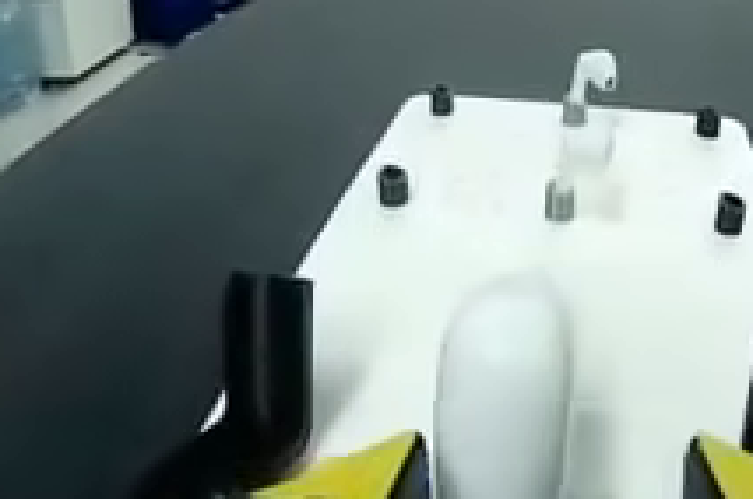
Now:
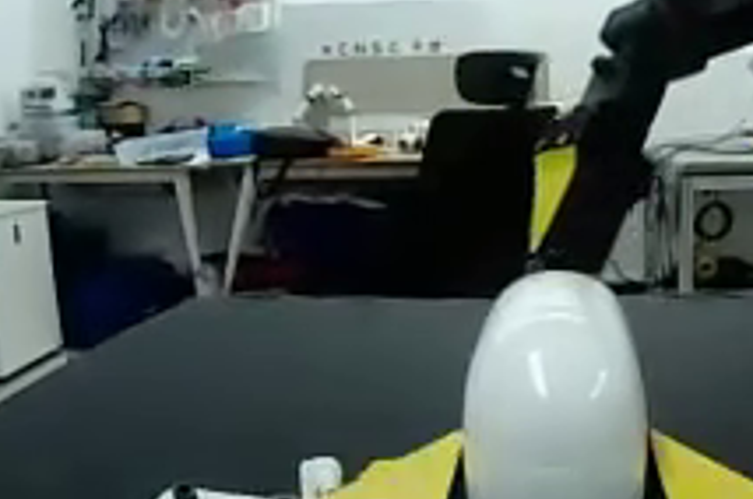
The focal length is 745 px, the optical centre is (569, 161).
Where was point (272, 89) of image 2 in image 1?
out of view
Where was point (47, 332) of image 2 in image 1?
[120, 28]
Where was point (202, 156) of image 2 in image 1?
out of view
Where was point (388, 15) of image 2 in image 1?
out of view
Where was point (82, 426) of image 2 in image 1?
[281, 60]
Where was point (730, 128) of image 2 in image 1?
out of view
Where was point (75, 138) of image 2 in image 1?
out of view
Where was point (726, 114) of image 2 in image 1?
out of view
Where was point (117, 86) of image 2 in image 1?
out of view
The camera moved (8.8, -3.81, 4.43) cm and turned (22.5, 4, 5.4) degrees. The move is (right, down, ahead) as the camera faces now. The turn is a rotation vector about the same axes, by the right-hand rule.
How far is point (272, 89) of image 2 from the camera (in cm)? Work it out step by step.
In image 1: out of view, so can't triangulate
Depth by eye ≈ 305.6 cm
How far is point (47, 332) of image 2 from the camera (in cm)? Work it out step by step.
In image 1: (120, 28)
Lens distortion: too large to triangulate
Depth by eye ≈ 229.2 cm
